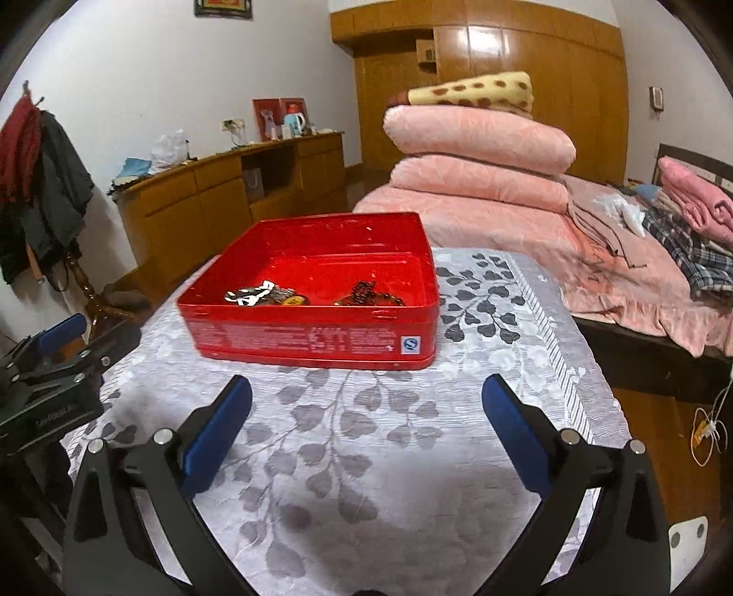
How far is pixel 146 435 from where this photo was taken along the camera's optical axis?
6.94 inches

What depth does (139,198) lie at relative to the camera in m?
1.032

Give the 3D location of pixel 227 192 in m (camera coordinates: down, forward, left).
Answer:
(-0.697, 1.562, 0.900)

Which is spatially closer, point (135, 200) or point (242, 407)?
point (242, 407)

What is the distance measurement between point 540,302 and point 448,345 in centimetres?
14.8

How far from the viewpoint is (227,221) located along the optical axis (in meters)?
1.620

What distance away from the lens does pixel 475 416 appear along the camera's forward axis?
0.194 meters

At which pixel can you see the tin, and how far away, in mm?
(311,339), 228 mm

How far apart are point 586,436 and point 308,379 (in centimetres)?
24.6

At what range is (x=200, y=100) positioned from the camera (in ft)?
4.812

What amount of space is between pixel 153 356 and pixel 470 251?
47.1 centimetres

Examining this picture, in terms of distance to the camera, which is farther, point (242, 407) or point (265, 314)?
point (265, 314)

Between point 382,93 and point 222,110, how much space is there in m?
2.346

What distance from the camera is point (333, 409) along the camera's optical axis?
212 millimetres

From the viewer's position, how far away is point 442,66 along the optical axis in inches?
88.32

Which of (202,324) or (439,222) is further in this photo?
(439,222)

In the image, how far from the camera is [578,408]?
0.178 m

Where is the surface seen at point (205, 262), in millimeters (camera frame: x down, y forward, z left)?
(-238, 1550, 1018)
